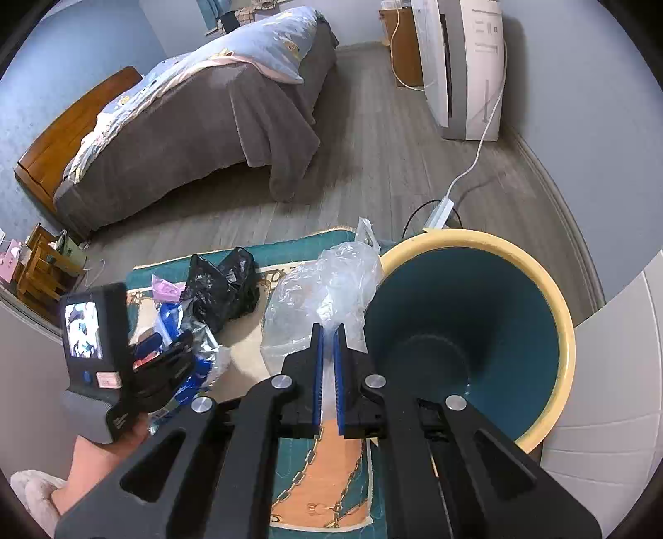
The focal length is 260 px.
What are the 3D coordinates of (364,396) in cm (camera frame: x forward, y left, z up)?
(7.5, -1.2, -4.0)

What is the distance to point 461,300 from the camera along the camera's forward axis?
1.080 ft

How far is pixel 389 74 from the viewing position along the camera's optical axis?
1289 millimetres

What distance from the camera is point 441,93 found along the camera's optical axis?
0.637 m

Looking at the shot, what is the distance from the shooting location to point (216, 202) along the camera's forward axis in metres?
0.905

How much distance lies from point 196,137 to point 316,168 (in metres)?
0.427

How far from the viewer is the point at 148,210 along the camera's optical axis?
1.081 meters

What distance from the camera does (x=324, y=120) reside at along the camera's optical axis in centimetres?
104.8

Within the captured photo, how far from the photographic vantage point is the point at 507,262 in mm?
246

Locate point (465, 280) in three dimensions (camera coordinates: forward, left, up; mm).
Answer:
(297, -178, -12)

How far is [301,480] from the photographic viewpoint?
0.636 feet

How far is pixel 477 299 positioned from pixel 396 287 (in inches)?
5.34

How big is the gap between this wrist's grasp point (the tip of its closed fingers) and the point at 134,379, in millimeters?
158

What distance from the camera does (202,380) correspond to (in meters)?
0.240

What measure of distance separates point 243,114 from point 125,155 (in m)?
0.626

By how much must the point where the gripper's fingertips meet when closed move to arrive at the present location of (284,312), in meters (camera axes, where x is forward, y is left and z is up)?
(0.005, 0.024, 0.014)

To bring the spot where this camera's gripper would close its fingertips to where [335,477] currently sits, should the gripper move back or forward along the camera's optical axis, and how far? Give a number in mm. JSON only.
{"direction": "forward", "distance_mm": 62}

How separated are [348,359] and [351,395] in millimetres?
19

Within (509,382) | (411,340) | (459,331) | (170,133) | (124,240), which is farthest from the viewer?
(124,240)

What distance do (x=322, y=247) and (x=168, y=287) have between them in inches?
10.51

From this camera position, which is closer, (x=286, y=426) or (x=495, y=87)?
(x=286, y=426)

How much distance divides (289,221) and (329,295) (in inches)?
24.94

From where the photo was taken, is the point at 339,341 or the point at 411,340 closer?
the point at 339,341

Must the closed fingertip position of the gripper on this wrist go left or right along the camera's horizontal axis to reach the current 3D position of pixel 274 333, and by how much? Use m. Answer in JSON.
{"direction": "left", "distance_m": 0.031}

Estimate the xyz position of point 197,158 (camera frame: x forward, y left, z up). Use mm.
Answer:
(718, 439, 381)

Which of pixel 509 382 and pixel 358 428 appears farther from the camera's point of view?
pixel 509 382

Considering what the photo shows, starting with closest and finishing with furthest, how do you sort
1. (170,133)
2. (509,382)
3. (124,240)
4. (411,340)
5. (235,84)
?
(509,382) < (411,340) < (235,84) < (170,133) < (124,240)
